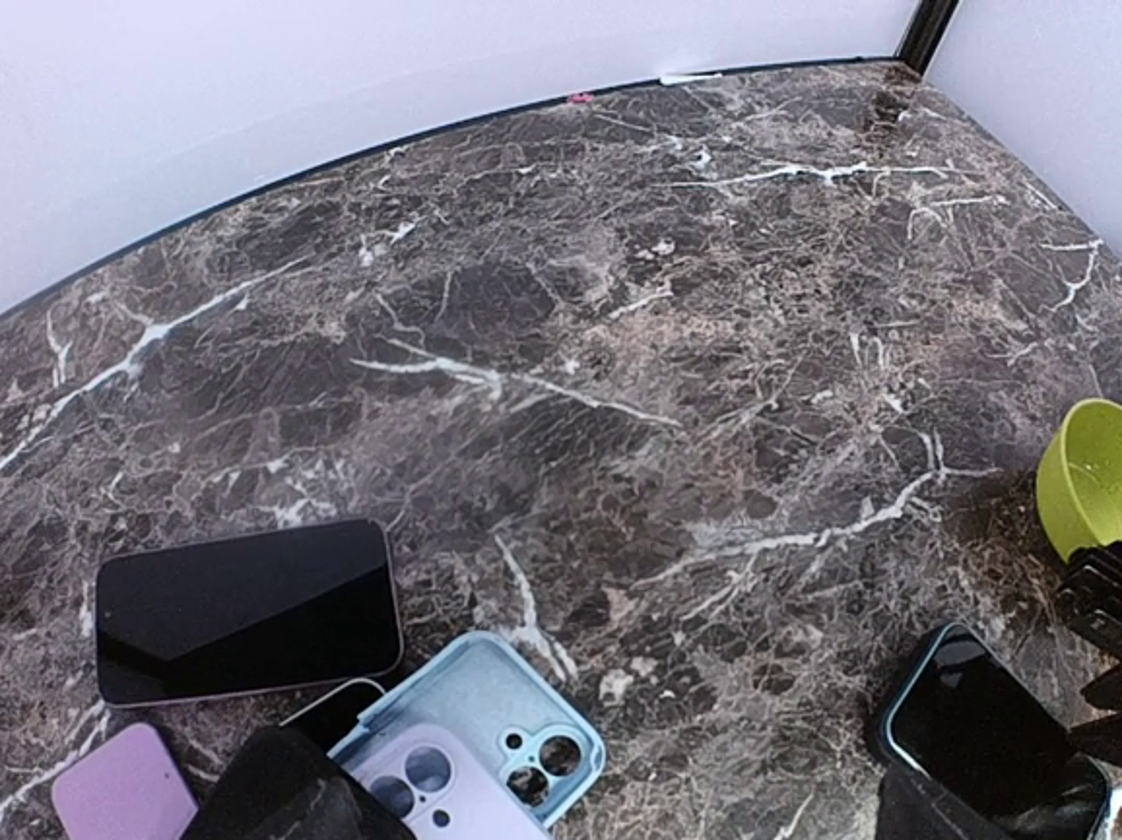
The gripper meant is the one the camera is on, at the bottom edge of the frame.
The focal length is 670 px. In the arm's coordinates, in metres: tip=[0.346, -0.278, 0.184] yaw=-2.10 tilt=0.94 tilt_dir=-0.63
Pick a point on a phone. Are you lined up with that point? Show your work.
Phone: pixel (280, 610)
Where the gripper would land, going straight down: (561, 815)
Gap right in the picture ≈ -0.120 m
Gap up in the picture ≈ 0.075 m
Picture right, in the arm's axes = (cos(yaw), sin(yaw)) = (cos(-2.10), sin(-2.10)) = (-0.505, -0.863)
Picture up, in the arm's axes = (-sin(yaw), cos(yaw)) = (0.863, -0.505)
Move = gap right × picture right + gap up × picture up = -0.120 × (-0.505, -0.863) + 0.075 × (0.863, -0.505) = (0.125, 0.066) m
Goal = tip + move = (0.346, -0.278) + (0.125, 0.066) = (0.471, -0.212) m
Length of the move = √(0.125² + 0.066²) = 0.141 m
Lined up (within 0.02 m)? 0.141 ≥ 0.02, so no
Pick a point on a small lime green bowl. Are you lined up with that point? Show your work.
Small lime green bowl: pixel (1109, 480)
Where the gripper would land, going straight down: (561, 815)
Gap right in the picture ≈ 0.332 m
Gap up in the picture ≈ 0.156 m
Picture right, in the arm's axes = (cos(yaw), sin(yaw)) = (cos(-2.10), sin(-2.10)) = (-0.505, -0.863)
Picture up, in the arm's axes = (-sin(yaw), cos(yaw)) = (0.863, -0.505)
Move = gap right × picture right + gap up × picture up = 0.332 × (-0.505, -0.863) + 0.156 × (0.863, -0.505) = (-0.033, -0.365) m
Goal = tip + move = (0.346, -0.278) + (-0.033, -0.365) = (0.313, -0.643) m
Length of the move = √((-0.033)² + (-0.365)²) = 0.366 m
Lined up (within 0.02 m)? 0.366 ≥ 0.02, so no
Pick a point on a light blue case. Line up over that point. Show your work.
Light blue case: pixel (478, 689)
Where the gripper would land, going straight down: (561, 815)
Gap right in the picture ≈ -0.032 m
Gap up in the picture ≈ 0.047 m
Picture right, in the arm's axes = (cos(yaw), sin(yaw)) = (cos(-2.10), sin(-2.10)) = (-0.505, -0.863)
Picture up, in the arm's axes = (-sin(yaw), cos(yaw)) = (0.863, -0.505)
Move = gap right × picture right + gap up × picture up = -0.032 × (-0.505, -0.863) + 0.047 × (0.863, -0.505) = (0.057, 0.004) m
Goal = tip + move = (0.346, -0.278) + (0.057, 0.004) = (0.403, -0.274) m
Length of the move = √(0.057² + 0.004²) = 0.057 m
Lined up before moving (within 0.02 m)? 0.057 ≥ 0.02, so no
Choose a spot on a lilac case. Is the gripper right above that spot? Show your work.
Lilac case: pixel (125, 806)
Where the gripper would land, going straight down: (561, 815)
Gap right in the picture ≈ -0.185 m
Gap up in the picture ≈ -0.021 m
Picture right, in the arm's axes = (cos(yaw), sin(yaw)) = (cos(-2.10), sin(-2.10)) = (-0.505, -0.863)
Picture up, in the arm's axes = (-sin(yaw), cos(yaw)) = (0.863, -0.505)
Move = gap right × picture right + gap up × picture up = -0.185 × (-0.505, -0.863) + (-0.021) × (0.863, -0.505) = (0.075, 0.170) m
Goal = tip + move = (0.346, -0.278) + (0.075, 0.170) = (0.421, -0.108) m
Length of the move = √(0.075² + 0.170²) = 0.186 m
Lined up (within 0.02 m)? 0.186 ≥ 0.02, so no
